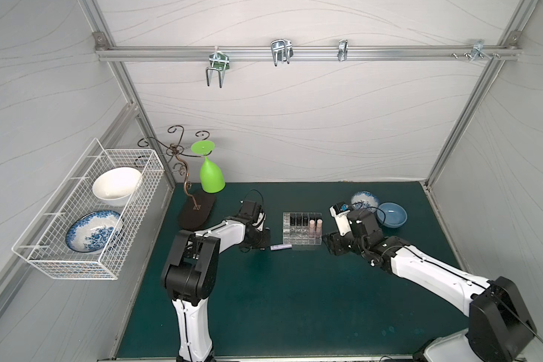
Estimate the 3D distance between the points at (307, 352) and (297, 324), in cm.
8.2
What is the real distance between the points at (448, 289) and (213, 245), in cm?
45.5
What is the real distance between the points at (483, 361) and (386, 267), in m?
0.227
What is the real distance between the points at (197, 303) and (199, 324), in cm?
7.7
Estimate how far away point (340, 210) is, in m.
0.772
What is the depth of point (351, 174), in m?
1.238
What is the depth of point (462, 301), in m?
0.470
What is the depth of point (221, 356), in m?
0.784
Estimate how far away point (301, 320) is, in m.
0.856
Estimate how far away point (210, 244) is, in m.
0.551
